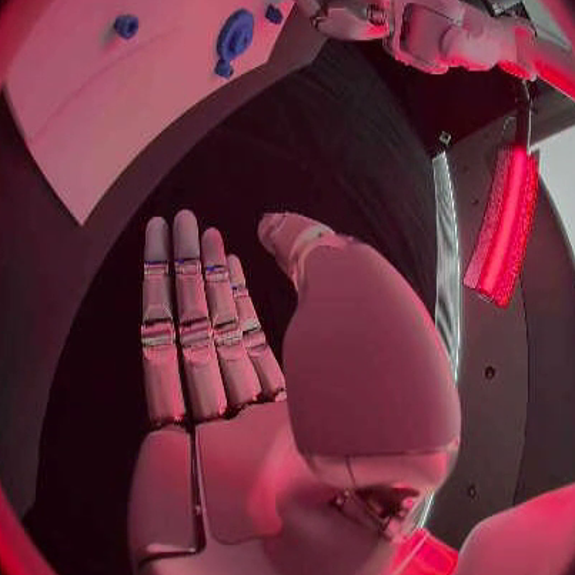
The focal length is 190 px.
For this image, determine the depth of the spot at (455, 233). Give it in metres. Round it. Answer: 1.48 metres
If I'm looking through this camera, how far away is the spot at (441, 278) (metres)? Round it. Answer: 1.44 metres
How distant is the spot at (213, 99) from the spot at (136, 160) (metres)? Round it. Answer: 0.16 metres
